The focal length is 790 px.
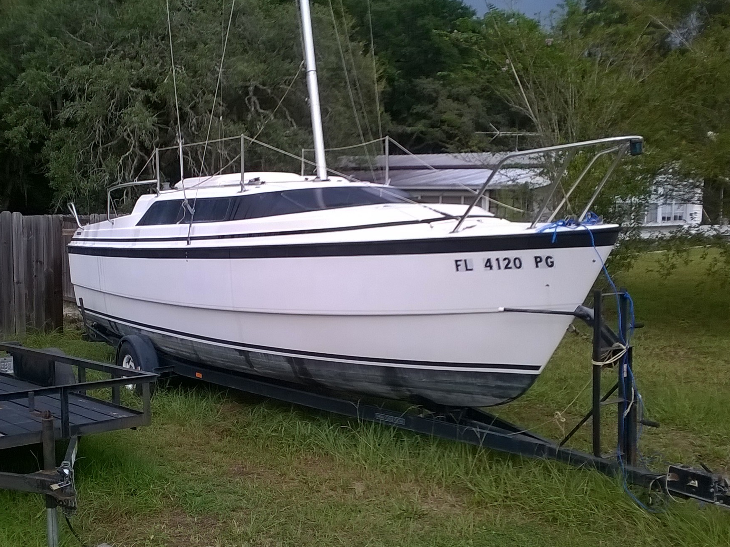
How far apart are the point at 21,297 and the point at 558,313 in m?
8.13

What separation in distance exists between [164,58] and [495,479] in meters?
11.0

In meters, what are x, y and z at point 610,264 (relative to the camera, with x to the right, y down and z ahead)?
(3.50, -0.13, 11.59)

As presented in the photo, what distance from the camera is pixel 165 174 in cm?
1521

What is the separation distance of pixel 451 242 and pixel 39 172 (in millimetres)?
13403

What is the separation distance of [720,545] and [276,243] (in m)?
3.52

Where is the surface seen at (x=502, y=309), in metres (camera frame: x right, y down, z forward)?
(0.87, 0.23, 5.09)

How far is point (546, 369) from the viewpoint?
846cm

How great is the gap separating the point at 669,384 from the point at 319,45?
36.0 feet

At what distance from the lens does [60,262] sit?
11.2 meters

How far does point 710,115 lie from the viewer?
420 inches

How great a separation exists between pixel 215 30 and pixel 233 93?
1189 millimetres

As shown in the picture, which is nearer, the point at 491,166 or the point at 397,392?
the point at 397,392

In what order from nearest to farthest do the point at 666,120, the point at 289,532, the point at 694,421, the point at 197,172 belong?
1. the point at 289,532
2. the point at 694,421
3. the point at 666,120
4. the point at 197,172

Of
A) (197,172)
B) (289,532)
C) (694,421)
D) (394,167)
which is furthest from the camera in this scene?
(394,167)

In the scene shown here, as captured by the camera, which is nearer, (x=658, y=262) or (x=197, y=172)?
(x=658, y=262)

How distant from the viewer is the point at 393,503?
5035 mm

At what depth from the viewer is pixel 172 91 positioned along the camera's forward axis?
13668mm

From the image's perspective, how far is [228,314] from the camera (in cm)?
663

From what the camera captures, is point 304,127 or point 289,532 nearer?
point 289,532

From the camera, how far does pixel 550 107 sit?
12.3m

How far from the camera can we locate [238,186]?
23.3 feet

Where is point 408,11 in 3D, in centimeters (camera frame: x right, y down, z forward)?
(151, -916, 2777)
